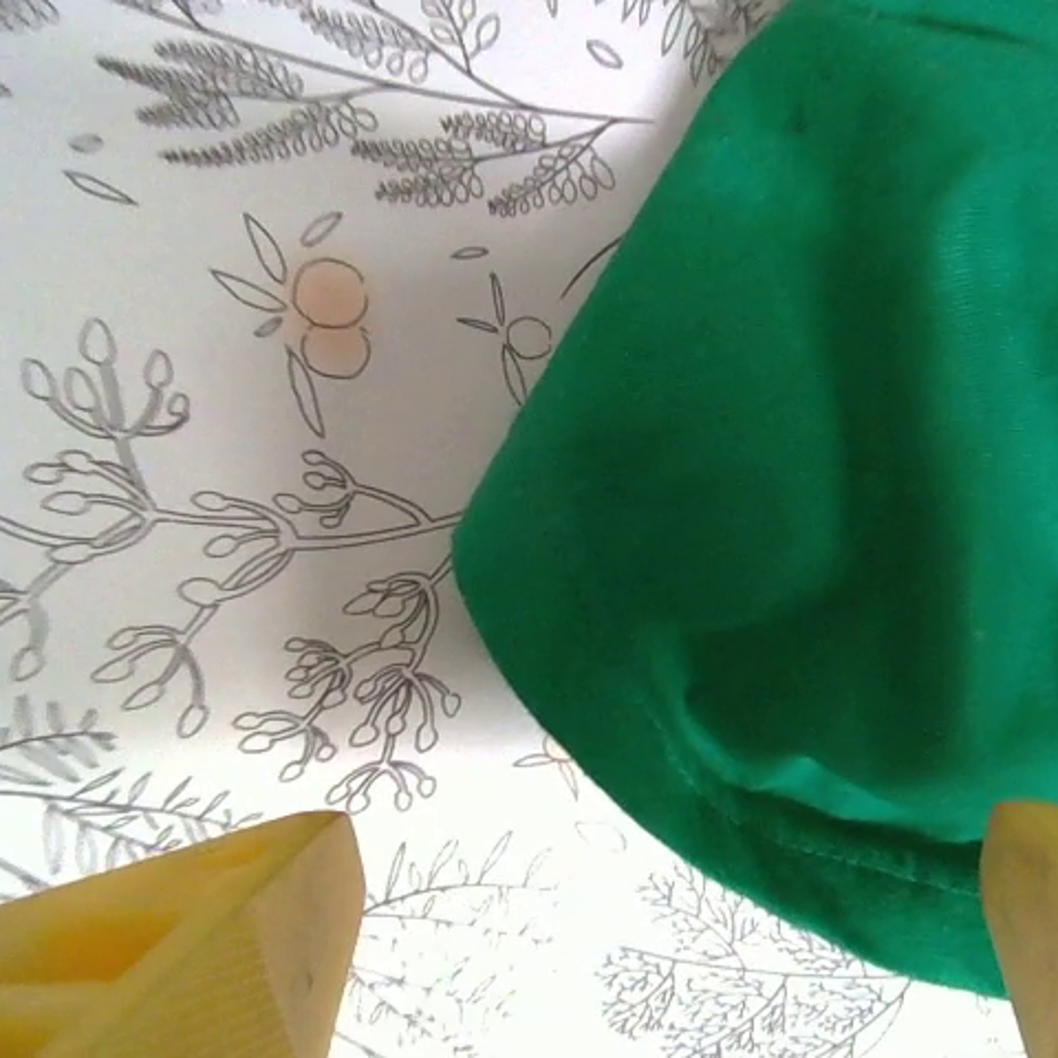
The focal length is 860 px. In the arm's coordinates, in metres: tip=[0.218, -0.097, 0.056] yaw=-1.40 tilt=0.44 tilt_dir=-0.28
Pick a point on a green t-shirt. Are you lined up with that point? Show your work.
Green t-shirt: pixel (915, 497)
Where the gripper would land: (625, 751)
Offset right in the image ≈ 0.043 m
Offset up in the image ≈ 0.036 m
Image right, in the arm's axes = (cos(yaw), sin(yaw)) = (cos(-1.40), sin(-1.40)) = (0.170, -0.985)
Image up, in the arm's axes = (-sin(yaw), cos(yaw)) = (0.985, 0.170)
Move = offset right × image right + offset up × image up = 0.043 × (0.170, -0.985) + 0.036 × (0.985, 0.170) = (0.043, -0.036) m
New position = tip + move = (0.218, -0.097) + (0.043, -0.036) = (0.261, -0.133) m
Distance to move = √(0.043² + (-0.036)²) = 0.056 m
Lined up (within 0.02 m)? 0.056 ≥ 0.02, so no
